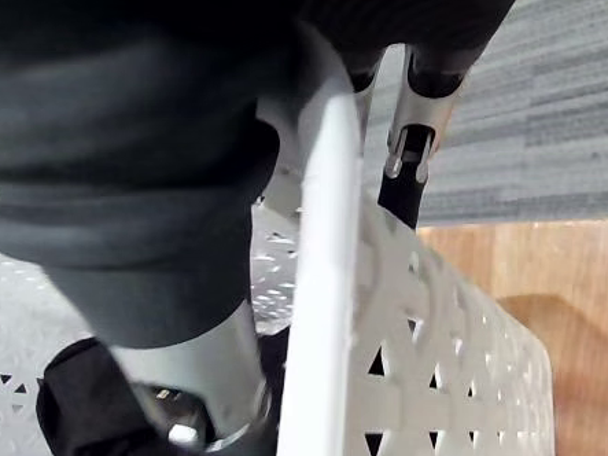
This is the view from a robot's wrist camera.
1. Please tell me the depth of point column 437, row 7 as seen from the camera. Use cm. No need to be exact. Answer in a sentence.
Point column 437, row 7 lies at roughly 8 cm from the camera.
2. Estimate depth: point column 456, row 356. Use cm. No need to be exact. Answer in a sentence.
The distance from the camera to point column 456, row 356 is 9 cm.
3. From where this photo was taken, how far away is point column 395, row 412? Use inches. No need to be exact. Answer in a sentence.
From where the picture was taken, point column 395, row 412 is about 3 in away.
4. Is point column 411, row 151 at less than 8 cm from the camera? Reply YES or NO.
NO
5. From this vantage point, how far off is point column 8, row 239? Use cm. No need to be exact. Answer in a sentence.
The z-distance from the camera to point column 8, row 239 is 5 cm.
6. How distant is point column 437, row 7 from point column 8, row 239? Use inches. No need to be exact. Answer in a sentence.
A straight line from point column 8, row 239 to point column 437, row 7 would be 3 in long.
